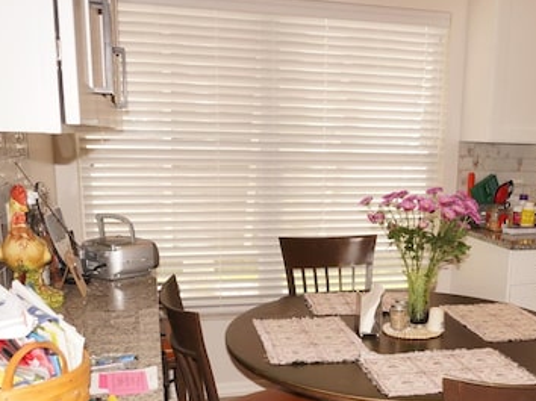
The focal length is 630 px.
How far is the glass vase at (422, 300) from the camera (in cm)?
217.8
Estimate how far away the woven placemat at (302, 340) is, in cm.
204.9
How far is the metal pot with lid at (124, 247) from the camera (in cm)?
254.2
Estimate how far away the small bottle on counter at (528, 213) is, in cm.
349.4
